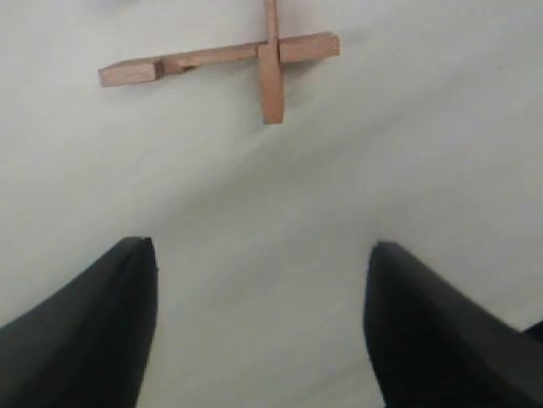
Find the depth of the spot at pixel 98,343. Use cm.
=> around 8.5 centimetres
the table at 439,144 or the spot at pixel 137,356 nearer to camera
=> the spot at pixel 137,356
Does the spot at pixel 249,134 lie beyond 8 centimetres of the camera?
=> yes
Give an estimate of the distance between the spot at pixel 137,356 and the table at 439,144. Use cm.
=> around 12.9 centimetres
